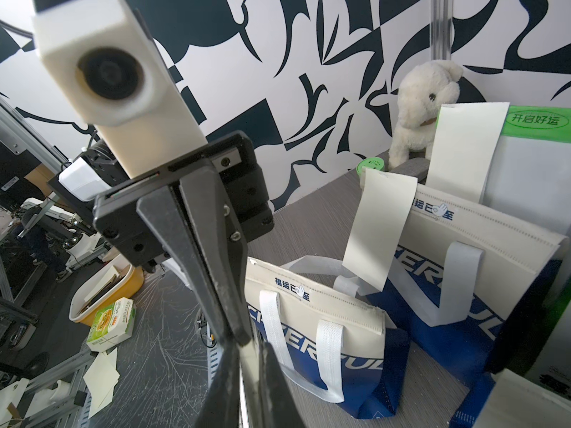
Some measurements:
> From the camera's view, which side of the gripper, right or left, is opposite the side the shorter slip @ (379, 229) is on?
left
> For a narrow frame that holds only half the photo, left or right, which half should go in so the taller slip @ (464, 152) is included?
right
> Were the shorter slip @ (379, 229) moved across to the gripper's other side, would it appear right of the gripper in the image?
no
